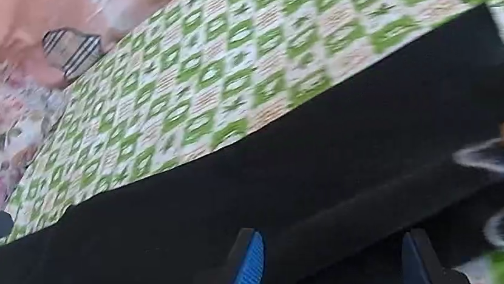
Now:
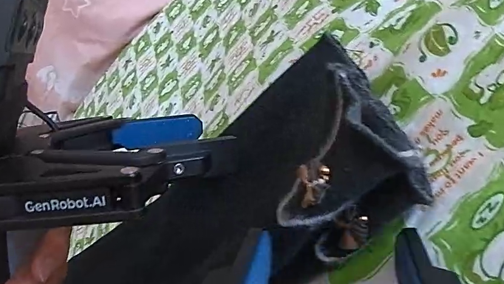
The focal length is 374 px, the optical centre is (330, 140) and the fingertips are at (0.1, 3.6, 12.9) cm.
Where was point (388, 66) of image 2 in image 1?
out of view
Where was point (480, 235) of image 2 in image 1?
out of view
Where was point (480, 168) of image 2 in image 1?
out of view
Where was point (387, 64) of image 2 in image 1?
out of view
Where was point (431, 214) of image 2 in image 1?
out of view
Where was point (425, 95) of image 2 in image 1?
out of view
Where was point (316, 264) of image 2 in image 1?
[478, 246]
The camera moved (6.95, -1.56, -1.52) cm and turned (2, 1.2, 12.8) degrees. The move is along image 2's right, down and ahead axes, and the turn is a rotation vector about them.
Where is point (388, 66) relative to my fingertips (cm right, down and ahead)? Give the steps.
Match in image 1: out of view, so can't triangulate
Depth: about 18.9 cm
Right of the camera = (x - centre x) * depth / focal length = (388 - 330) * 18.9 / 374 = 2.9 cm
Down from the camera = (y - centre y) * depth / focal length = (66 - 140) * 18.9 / 374 = -3.7 cm
Offset = (right, down, depth) - fingertips = (2.9, -3.7, 18.9) - (0.1, 3.6, 12.9) = (2.8, -7.3, 6.0) cm
Between the fingers? no
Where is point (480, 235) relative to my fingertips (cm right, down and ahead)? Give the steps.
Match in image 1: out of view, so can't triangulate
Depth: about 11.3 cm
Right of the camera: about 4.9 cm
Down from the camera: about 3.1 cm
Offset = (right, down, depth) - fingertips = (4.9, 3.1, 11.3) - (0.1, 3.6, 12.9) = (4.8, -0.5, -1.6) cm
Between the fingers? maybe
